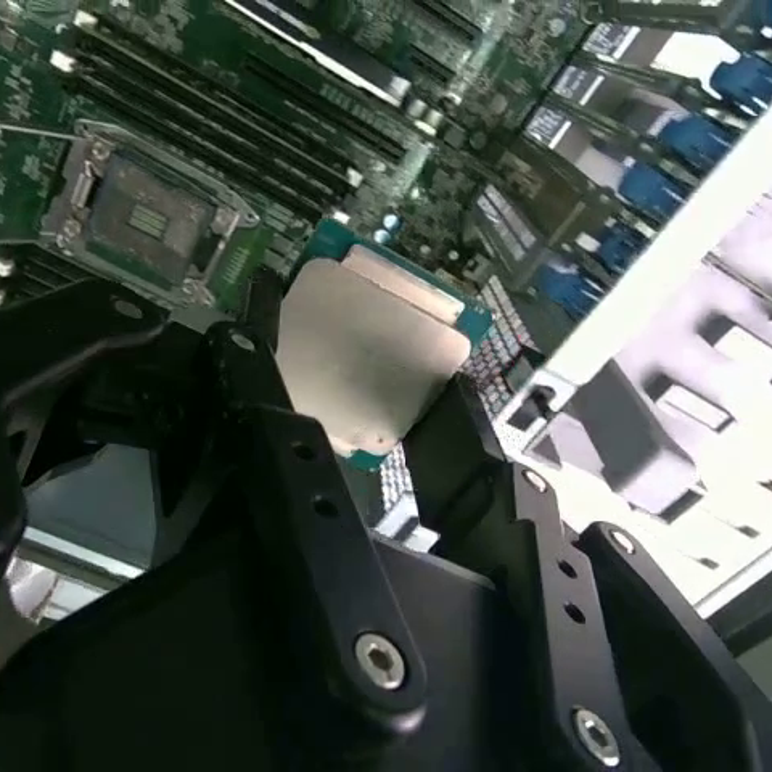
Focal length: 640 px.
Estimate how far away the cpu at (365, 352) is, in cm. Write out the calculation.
True size ≈ 4.2 cm
Edges: (284, 300), (434, 396)
Size in the image = √((434 − 284)² + (396 − 300)²) = 178 px
Depth = focal length × true size / size in the image = 640 × 4.2 / 178 = 15.1 cm
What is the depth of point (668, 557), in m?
0.497
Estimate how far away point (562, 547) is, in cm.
9.8
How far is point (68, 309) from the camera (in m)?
0.096
